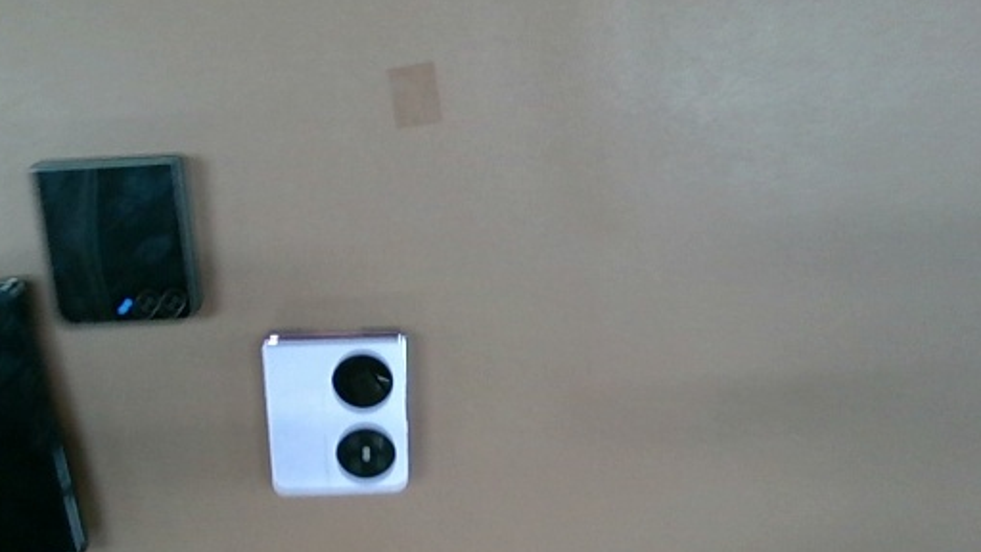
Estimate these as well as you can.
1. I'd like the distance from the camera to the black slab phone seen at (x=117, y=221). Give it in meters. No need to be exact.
The black slab phone seen at (x=117, y=221) sits about 0.37 m away.
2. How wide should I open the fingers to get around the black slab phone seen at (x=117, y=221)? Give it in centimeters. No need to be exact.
I'd say 7 cm.
